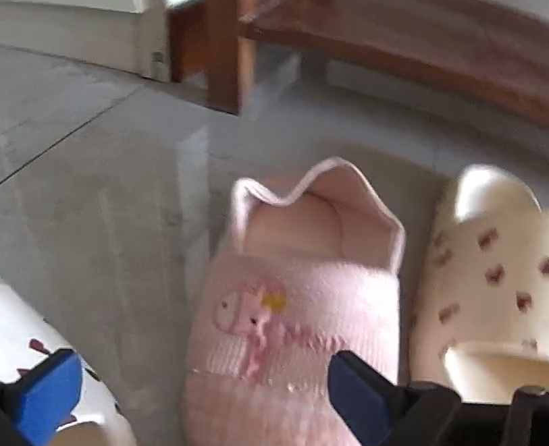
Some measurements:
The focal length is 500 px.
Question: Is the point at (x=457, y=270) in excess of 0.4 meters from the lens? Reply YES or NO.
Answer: NO

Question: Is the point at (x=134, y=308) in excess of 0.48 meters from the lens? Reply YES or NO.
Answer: NO

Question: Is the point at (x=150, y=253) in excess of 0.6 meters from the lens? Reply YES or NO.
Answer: NO

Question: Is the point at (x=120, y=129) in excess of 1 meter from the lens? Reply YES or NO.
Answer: NO

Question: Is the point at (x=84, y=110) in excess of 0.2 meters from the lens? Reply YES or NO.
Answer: YES

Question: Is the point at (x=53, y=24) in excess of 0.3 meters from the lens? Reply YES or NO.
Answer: YES

